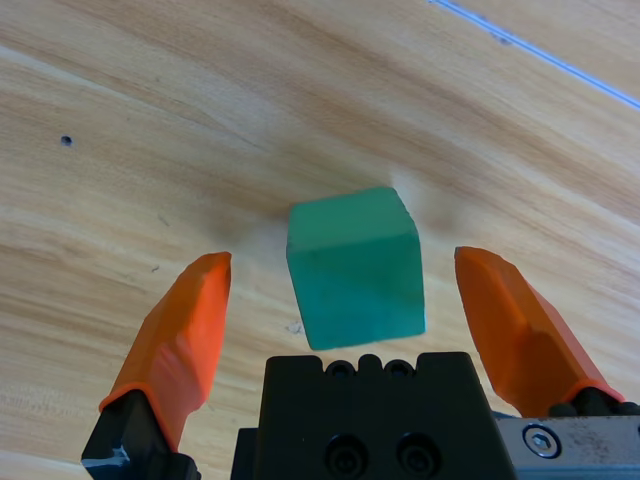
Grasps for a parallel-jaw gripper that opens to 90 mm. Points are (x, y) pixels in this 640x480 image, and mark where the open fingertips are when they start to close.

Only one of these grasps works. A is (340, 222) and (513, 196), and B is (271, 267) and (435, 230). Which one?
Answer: B

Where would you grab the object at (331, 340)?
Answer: [[271, 264], [434, 237]]

